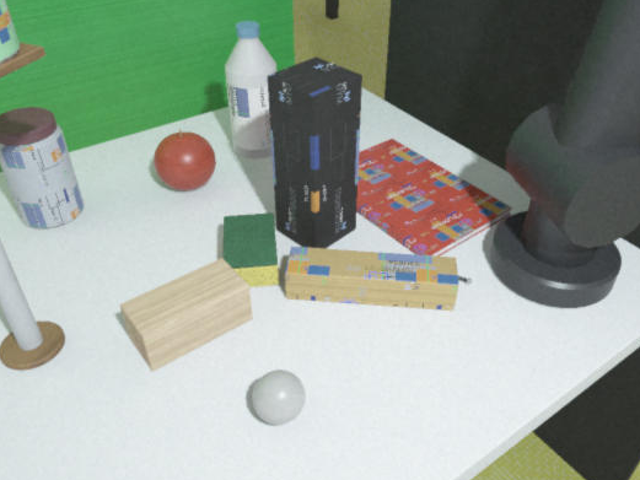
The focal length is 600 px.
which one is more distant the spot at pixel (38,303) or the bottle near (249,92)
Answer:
The bottle near (249,92)
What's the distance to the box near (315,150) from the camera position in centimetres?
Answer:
About 61.3 cm
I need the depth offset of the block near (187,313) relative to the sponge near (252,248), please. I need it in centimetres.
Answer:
About -9.6 cm
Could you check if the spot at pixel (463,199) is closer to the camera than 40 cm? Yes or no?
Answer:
No
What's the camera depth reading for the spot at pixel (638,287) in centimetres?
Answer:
About 65.7 cm
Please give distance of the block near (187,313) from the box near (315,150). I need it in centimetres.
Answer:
About 20.6 cm
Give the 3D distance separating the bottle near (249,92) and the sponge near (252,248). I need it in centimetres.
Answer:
About 25.6 cm
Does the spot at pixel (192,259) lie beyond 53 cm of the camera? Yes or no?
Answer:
Yes
